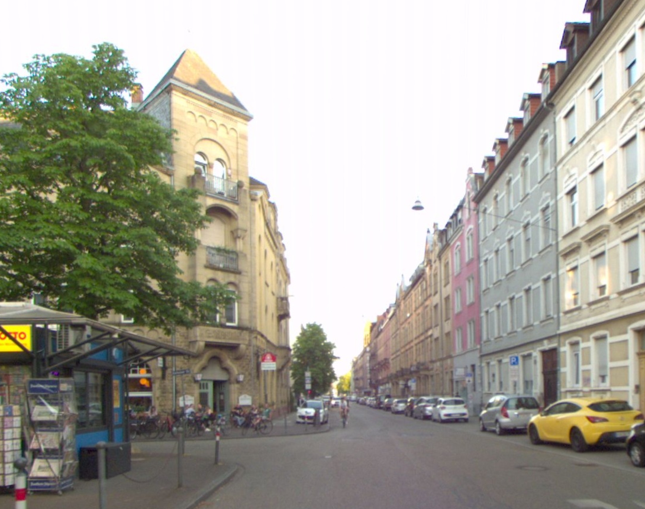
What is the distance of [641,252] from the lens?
60.6ft

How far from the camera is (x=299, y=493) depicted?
8.91 metres

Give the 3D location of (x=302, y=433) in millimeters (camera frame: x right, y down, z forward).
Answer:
(-957, 8108, 23747)

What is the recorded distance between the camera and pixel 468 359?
40.7 m

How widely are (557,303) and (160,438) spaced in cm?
1905

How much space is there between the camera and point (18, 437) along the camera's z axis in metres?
8.48

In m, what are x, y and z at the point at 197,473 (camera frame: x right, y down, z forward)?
(-2.73, 4.69, 11.19)

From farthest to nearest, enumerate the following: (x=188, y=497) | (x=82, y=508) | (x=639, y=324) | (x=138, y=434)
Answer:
(x=138, y=434) > (x=639, y=324) > (x=188, y=497) > (x=82, y=508)

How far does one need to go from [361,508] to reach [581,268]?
63.4 ft

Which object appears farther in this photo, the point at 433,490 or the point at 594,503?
the point at 433,490

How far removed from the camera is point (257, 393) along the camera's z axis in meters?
29.7

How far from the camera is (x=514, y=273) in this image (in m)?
31.7

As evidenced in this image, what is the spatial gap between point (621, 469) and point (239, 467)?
29.6 feet

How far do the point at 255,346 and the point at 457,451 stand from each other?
1743 centimetres

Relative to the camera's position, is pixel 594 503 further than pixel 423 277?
No

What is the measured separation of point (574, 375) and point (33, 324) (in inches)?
872

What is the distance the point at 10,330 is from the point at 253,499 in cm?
434

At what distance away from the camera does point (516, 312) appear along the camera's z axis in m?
30.9

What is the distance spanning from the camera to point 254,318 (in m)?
30.6

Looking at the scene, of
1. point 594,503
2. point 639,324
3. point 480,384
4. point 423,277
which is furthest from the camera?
point 423,277

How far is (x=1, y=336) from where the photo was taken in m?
8.82

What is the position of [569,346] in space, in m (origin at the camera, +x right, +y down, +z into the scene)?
(11.36, 4.06, 23.62)

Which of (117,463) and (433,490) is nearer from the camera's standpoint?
(433,490)
